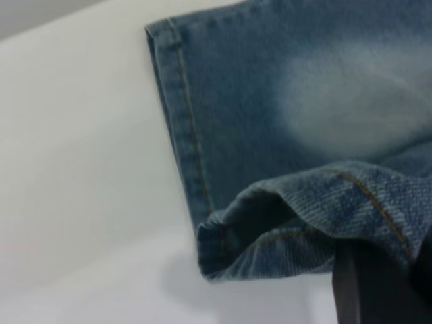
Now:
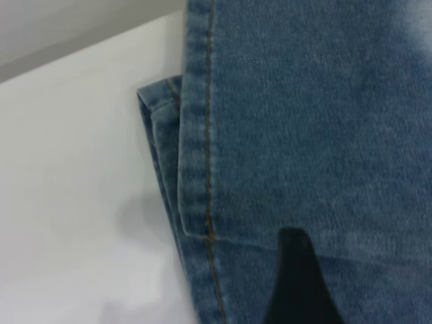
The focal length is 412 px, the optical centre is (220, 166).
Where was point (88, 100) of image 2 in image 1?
[123, 38]
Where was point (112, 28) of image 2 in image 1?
out of view
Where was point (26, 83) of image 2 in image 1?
[80, 26]
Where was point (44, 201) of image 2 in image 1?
[88, 104]
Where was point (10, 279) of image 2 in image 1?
[62, 154]
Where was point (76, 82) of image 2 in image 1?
[115, 26]
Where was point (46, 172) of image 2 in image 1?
[91, 85]
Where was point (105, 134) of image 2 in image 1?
[134, 61]
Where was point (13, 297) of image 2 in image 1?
[63, 165]
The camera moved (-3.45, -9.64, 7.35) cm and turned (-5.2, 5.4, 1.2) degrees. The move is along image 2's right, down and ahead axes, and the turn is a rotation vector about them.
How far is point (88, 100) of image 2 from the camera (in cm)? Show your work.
Same point in image 1: (123, 38)
Lens distortion: small
With the camera's turn undone = (123, 38) rotated by (5.2, -5.4, -1.2) degrees = (74, -6)
Disparity in y = -6 - 100 = -106 px
Pixels from centre = -6 - 166 = -172 px
Depth = (focal length * move down - pixels from centre * move ahead) / disparity = (412 * (-9.64) - (-172) * 7.35) / (-106) = (-3971.68 - (-1264.2)) / (-106) = -2707.48 / (-106) = 25.5 cm
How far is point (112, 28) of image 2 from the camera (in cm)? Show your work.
Same point in image 1: out of view, so can't triangulate
Depth by eye ~ 28.7 cm
